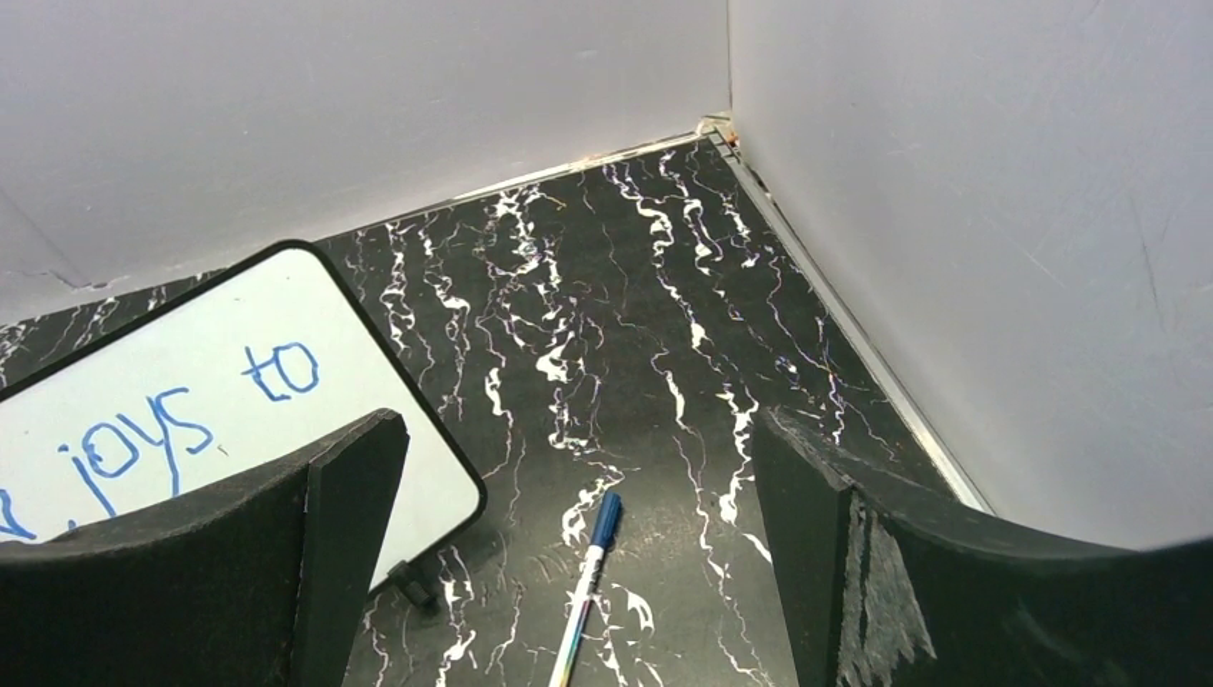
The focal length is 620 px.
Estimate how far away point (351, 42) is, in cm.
61.3
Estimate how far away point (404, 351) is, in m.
0.57
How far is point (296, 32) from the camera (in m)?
0.60
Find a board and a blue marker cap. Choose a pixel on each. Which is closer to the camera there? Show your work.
Board: at (233, 375), depth ~ 34.9 cm
Blue marker cap: at (608, 511), depth ~ 41.9 cm
Depths: 34.9 < 41.9
Closer: board
